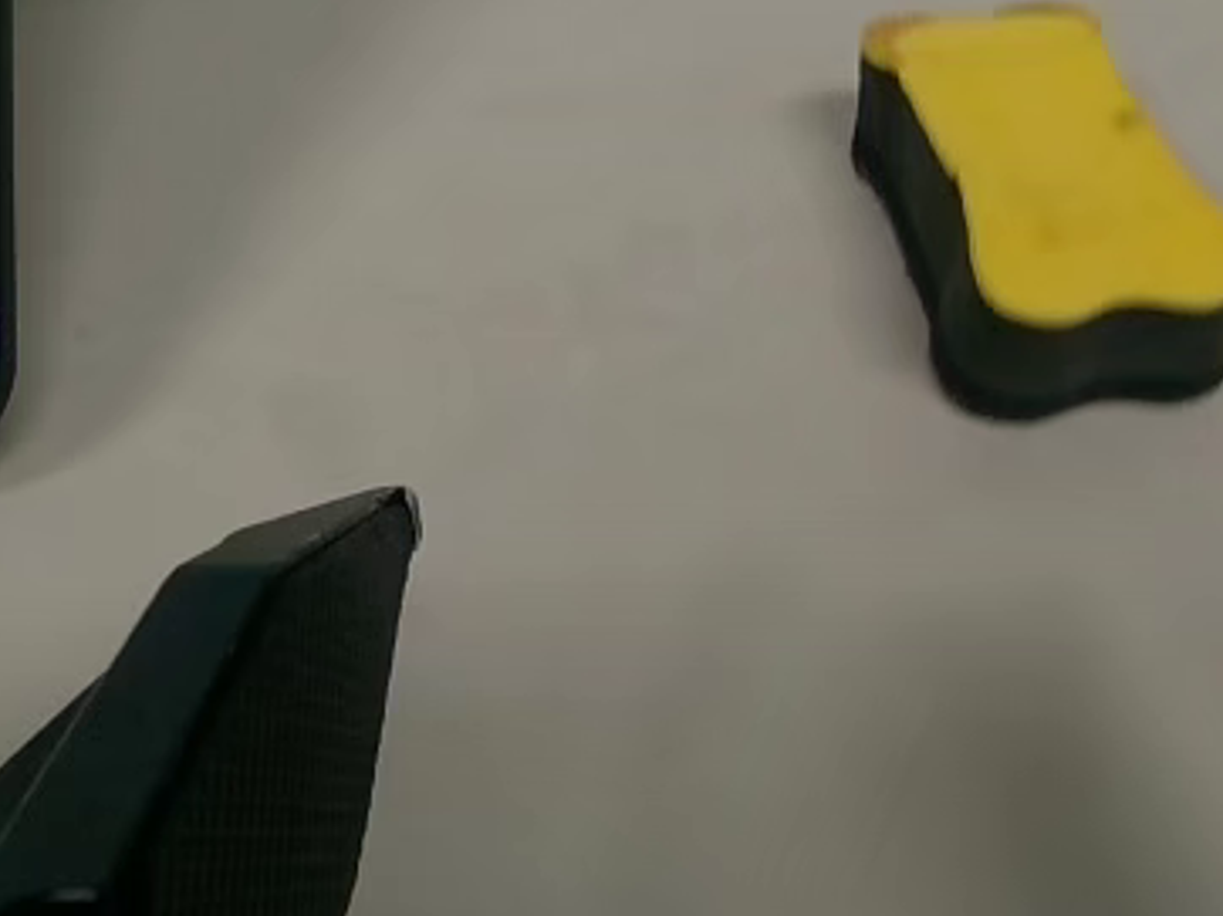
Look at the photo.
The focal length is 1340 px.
Question: Could a parallel gripper set to 1 inch close around the eraser @ (1059,211)?
Answer: no

Question: Report the depth value at the eraser @ (1059,211).
Answer: about 7 inches

